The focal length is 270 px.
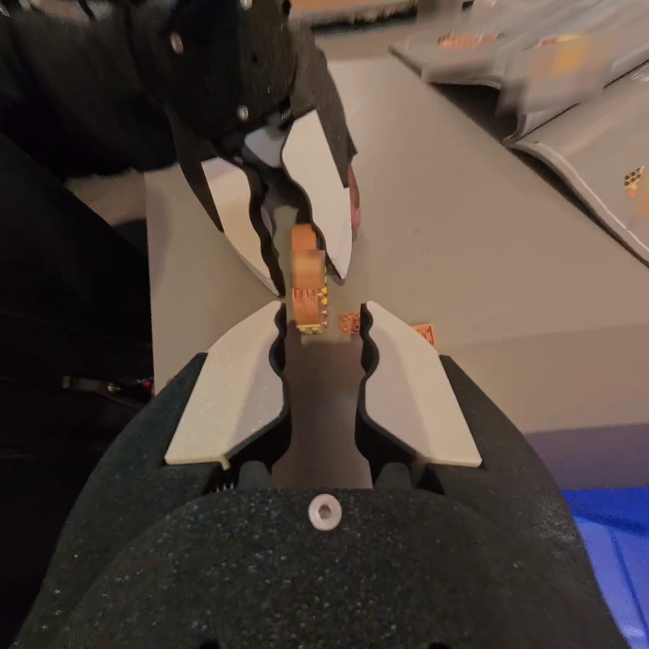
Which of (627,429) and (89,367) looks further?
(89,367)

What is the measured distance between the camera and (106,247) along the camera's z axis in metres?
0.240

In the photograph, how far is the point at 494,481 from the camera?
5.8 cm

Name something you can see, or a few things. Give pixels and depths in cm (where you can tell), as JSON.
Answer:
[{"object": "assembly", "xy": [304, 305], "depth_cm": 17.0}, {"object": "open booklet", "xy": [561, 88]}]

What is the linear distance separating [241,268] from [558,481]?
0.248 meters

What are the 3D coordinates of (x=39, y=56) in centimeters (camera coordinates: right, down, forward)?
(-22.3, -20.9, 21.2)

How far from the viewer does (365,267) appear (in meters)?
0.206

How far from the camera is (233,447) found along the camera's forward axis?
0.064 meters

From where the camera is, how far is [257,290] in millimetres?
217

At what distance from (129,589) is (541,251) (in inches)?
9.69

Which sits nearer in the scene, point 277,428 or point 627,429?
point 277,428

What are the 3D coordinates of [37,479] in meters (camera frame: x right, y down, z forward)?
(-0.153, 0.083, 0.145)

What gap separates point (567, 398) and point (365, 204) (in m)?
0.189

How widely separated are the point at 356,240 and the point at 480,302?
100 mm

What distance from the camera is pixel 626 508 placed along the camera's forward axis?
10.0 cm

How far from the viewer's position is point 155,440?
0.065 m

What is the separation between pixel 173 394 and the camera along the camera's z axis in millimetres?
77
